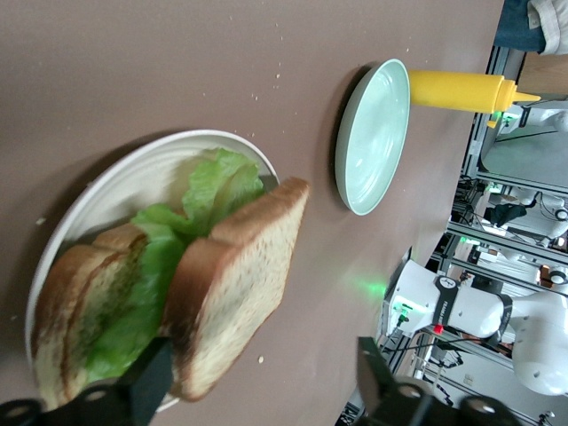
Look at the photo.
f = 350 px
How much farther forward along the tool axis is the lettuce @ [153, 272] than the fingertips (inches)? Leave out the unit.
0.7
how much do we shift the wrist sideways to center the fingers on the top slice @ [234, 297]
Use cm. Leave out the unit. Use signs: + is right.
-2.0
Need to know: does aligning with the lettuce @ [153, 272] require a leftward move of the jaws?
yep
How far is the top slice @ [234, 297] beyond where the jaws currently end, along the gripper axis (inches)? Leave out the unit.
1.3
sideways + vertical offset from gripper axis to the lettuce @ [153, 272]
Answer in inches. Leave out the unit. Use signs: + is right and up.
(-2.4, 1.2)
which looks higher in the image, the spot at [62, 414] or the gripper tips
the gripper tips
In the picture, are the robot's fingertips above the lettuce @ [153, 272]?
nope
